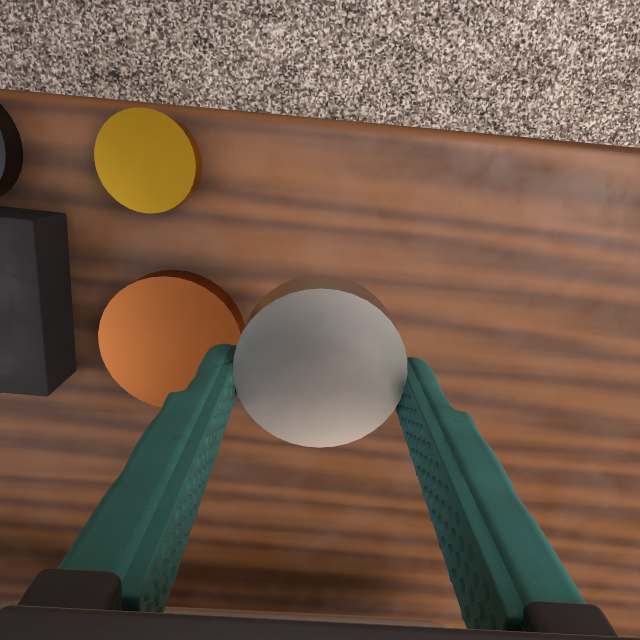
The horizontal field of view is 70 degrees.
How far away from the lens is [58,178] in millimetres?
333

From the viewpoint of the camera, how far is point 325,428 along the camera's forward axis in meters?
0.15

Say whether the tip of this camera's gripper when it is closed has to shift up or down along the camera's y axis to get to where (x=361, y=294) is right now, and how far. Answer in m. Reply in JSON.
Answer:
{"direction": "up", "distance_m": 0.027}

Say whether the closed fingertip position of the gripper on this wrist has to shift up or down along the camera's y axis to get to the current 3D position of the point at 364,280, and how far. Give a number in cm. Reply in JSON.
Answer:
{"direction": "up", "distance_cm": 5.0}

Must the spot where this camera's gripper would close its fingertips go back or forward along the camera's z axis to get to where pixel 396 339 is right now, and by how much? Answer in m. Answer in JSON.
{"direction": "back", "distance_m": 0.023}

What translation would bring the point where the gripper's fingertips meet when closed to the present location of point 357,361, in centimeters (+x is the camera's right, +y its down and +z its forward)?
(1.3, -0.6, -2.1)

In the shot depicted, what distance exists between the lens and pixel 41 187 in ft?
1.10

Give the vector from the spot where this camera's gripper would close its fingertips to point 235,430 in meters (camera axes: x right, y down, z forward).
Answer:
(-0.074, 0.078, 0.237)

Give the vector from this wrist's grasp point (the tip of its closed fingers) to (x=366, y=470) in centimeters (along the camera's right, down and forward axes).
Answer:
(4.3, 11.9, 25.3)

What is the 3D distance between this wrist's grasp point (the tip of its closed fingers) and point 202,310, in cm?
19.9

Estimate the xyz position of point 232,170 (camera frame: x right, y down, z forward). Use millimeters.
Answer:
(-63, -108, 333)

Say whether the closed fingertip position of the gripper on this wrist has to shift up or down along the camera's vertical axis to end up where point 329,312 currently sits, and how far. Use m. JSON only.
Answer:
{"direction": "up", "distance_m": 0.021}

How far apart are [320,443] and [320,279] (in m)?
0.06

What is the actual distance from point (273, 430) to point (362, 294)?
0.06 metres

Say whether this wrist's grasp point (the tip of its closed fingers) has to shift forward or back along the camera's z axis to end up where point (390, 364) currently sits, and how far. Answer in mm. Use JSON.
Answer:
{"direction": "back", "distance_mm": 20}

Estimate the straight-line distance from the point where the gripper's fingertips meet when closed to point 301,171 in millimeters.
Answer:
210

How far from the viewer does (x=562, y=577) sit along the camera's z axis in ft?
0.26

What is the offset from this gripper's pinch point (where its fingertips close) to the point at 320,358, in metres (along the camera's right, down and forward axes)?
(0.001, -0.007, -0.021)

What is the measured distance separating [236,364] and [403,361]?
0.05 m

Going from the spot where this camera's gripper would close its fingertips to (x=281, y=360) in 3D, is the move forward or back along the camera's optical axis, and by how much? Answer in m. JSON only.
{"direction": "back", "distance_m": 0.021}
